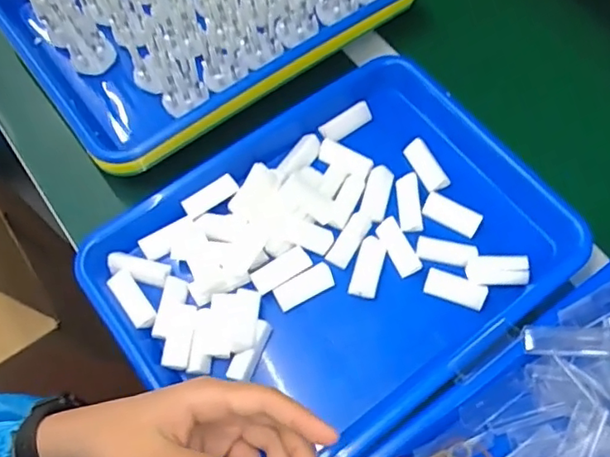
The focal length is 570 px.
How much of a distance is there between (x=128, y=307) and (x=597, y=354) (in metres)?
0.33

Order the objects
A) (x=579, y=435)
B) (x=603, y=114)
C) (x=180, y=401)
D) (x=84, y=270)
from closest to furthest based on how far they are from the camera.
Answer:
1. (x=180, y=401)
2. (x=579, y=435)
3. (x=84, y=270)
4. (x=603, y=114)

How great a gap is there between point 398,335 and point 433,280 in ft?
0.17

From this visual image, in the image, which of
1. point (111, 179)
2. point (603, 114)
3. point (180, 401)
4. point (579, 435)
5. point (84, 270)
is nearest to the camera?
point (180, 401)

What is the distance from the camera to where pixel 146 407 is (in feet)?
1.03

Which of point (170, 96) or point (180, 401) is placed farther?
point (170, 96)

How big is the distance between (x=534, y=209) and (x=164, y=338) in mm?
305

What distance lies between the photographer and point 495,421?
38.0 cm

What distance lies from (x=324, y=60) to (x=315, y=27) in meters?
0.03

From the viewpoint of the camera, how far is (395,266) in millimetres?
438

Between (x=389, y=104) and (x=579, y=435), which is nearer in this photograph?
(x=579, y=435)

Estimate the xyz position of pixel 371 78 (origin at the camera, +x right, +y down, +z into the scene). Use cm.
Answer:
(5.9, -13.2, 50.0)

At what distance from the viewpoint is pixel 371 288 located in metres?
0.43

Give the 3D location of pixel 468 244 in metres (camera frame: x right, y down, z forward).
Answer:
(0.131, 0.013, 0.444)

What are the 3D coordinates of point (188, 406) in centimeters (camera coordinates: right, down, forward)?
(-6.2, 9.6, 30.4)

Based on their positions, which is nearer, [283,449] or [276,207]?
[283,449]

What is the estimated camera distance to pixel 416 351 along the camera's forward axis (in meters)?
0.41

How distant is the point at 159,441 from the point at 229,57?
32.8cm

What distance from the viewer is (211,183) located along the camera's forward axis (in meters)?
0.46

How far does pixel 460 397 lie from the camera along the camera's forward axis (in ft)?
1.23

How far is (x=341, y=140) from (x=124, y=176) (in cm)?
18.4

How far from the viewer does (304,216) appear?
1.470ft

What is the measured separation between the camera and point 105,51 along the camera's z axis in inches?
19.75
